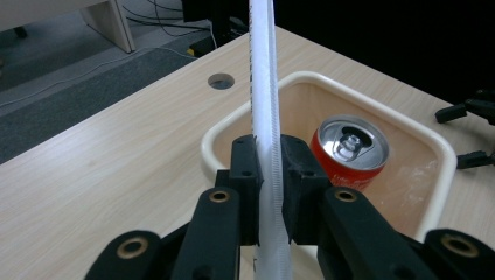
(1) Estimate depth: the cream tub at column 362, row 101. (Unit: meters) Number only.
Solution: 0.239
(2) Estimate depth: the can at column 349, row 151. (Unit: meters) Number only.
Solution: 0.186
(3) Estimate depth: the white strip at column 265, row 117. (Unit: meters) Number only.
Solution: 0.101
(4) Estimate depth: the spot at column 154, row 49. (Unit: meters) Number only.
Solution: 1.694
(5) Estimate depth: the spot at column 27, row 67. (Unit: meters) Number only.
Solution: 1.513
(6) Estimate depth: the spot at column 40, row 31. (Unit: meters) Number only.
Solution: 1.767
